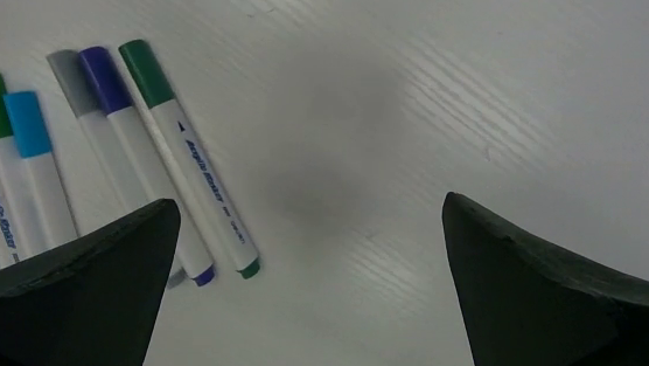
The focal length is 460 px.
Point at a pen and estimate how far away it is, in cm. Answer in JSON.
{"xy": [172, 119], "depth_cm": 21.2}
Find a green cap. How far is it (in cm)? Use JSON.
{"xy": [142, 66], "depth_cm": 20.4}
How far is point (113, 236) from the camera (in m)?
0.11
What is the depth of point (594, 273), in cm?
8.4
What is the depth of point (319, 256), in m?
0.23
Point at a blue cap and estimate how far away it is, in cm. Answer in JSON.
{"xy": [98, 66], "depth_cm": 20.4}
